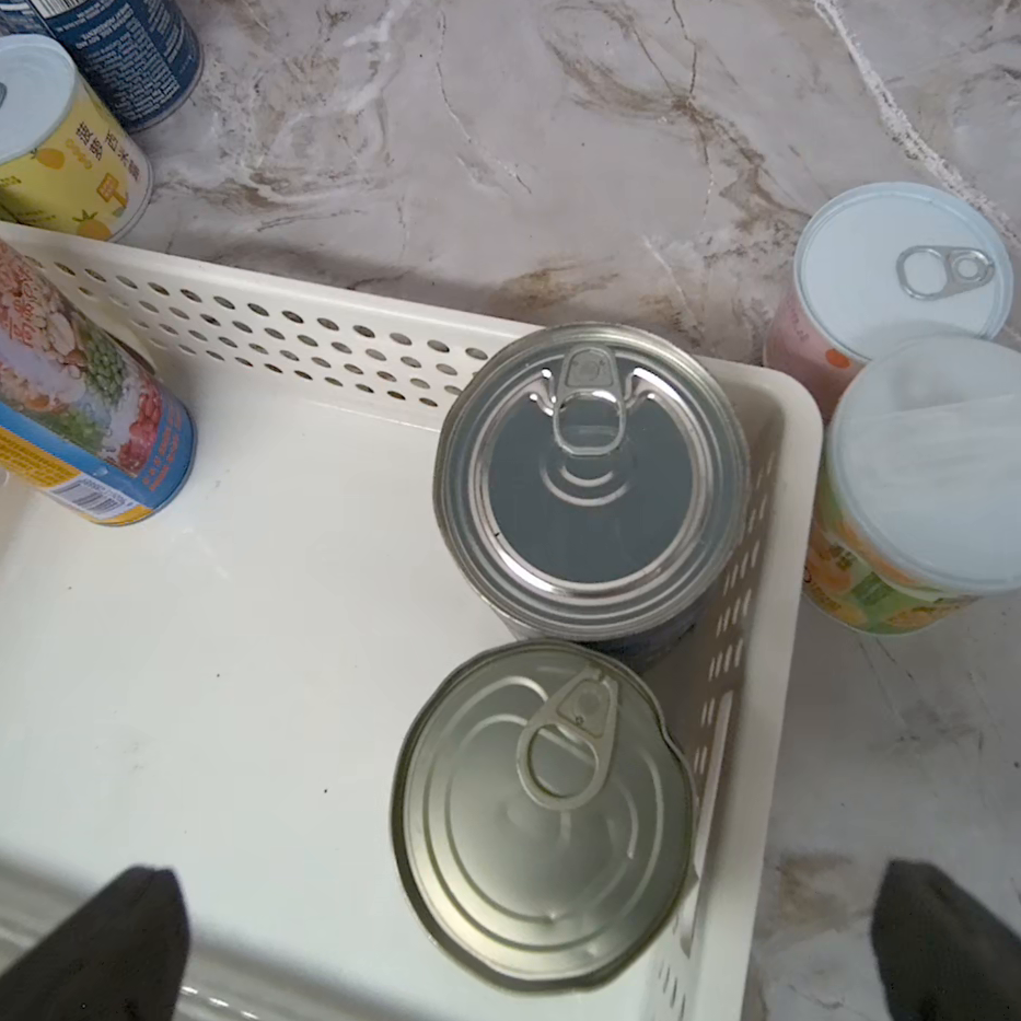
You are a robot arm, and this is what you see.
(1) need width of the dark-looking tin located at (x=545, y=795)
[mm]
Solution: To fit around the dark-looking tin located at (x=545, y=795), the fingers should spread 73 millimetres.
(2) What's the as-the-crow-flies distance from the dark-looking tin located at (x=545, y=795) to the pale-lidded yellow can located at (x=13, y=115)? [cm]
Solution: A string stretched from the dark-looking tin located at (x=545, y=795) to the pale-lidded yellow can located at (x=13, y=115) would measure 36.9 centimetres.
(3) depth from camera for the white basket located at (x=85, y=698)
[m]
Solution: From the viewpoint of this photo, the white basket located at (x=85, y=698) is 0.307 metres away.
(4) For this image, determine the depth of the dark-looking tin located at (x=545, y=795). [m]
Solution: The distance between the lens and the dark-looking tin located at (x=545, y=795) is 0.177 metres.
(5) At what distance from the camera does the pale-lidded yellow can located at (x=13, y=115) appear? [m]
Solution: The pale-lidded yellow can located at (x=13, y=115) appears at a camera distance of 0.339 metres.
